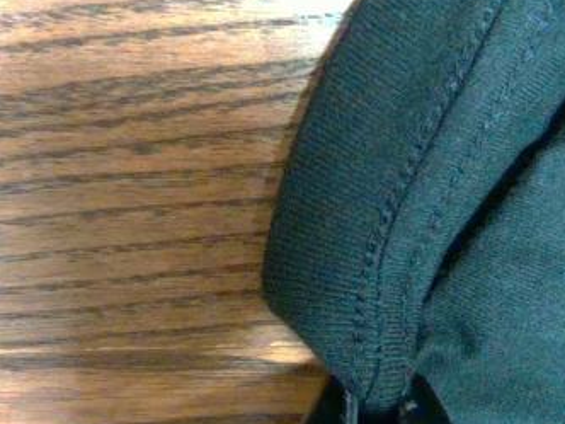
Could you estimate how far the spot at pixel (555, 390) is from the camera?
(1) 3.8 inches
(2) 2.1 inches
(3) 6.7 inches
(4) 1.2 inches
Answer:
1
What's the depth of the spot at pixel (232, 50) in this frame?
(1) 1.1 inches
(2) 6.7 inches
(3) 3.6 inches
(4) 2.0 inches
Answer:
3
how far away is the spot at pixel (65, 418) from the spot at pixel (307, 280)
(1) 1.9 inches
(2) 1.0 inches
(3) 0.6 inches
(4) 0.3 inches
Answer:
1
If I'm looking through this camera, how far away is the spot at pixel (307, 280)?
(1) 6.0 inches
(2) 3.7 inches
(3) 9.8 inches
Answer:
2
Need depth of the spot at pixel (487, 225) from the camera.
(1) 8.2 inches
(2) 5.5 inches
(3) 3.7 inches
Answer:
3
